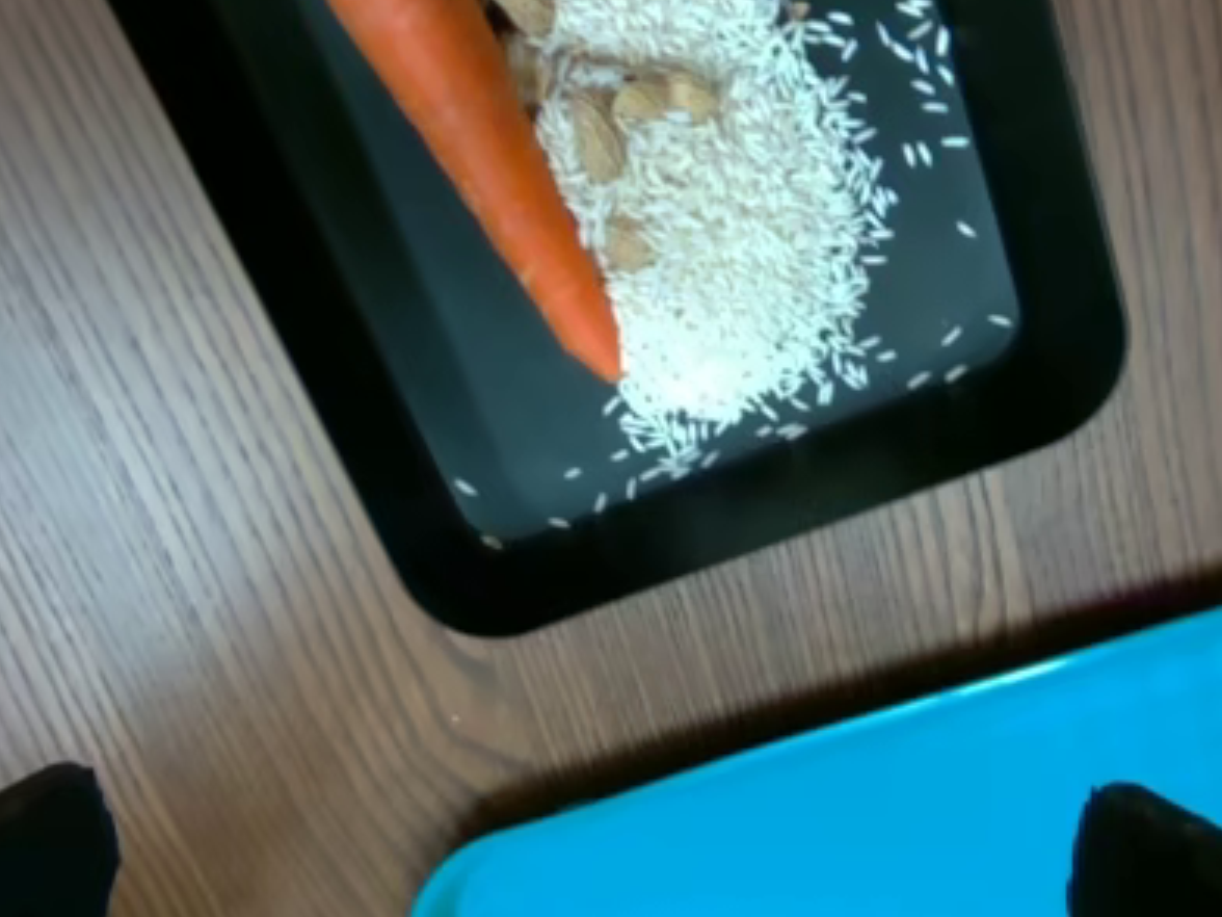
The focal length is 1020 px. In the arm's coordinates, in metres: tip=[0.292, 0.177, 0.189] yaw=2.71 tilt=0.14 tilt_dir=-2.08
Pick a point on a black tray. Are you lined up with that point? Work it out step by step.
Black tray: pixel (456, 403)
Spot straight below the gripper: (587, 375)
Error right in the image: about -0.037 m
Error up in the image: about -0.011 m
Image right, in the arm's axes = (cos(yaw), sin(yaw)) = (cos(2.71), sin(2.71)) = (-0.908, 0.418)
Image up, in the arm's axes = (-sin(yaw), cos(yaw)) = (-0.418, -0.908)
Move = error right * image right + error up * image up = -0.037 * (-0.908, 0.418) + (-0.011) * (-0.418, -0.908) = (0.038, -0.005) m
Target = tip + move = (0.292, 0.177) + (0.038, -0.005) = (0.330, 0.172) m
Length of the move = sqrt(0.038^2 + (-0.005)^2) = 0.038 m
Lined up (within 0.02 m)? 0.038 >= 0.02, so no
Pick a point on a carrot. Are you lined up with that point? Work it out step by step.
Carrot: pixel (450, 107)
Spot straight below the gripper: (587, 375)
Error right in the image: about -0.033 m
Error up in the image: about 0.066 m
Image right, in the arm's axes = (cos(yaw), sin(yaw)) = (cos(2.71), sin(2.71)) = (-0.908, 0.418)
Image up, in the arm's axes = (-sin(yaw), cos(yaw)) = (-0.418, -0.908)
Move = error right * image right + error up * image up = -0.033 * (-0.908, 0.418) + 0.066 * (-0.418, -0.908) = (0.002, -0.074) m
Target = tip + move = (0.292, 0.177) + (0.002, -0.074) = (0.294, 0.103) m
Length of the move = sqrt(0.002^2 + (-0.074)^2) = 0.074 m
Lined up (within 0.02 m)? 0.074 >= 0.02, so no
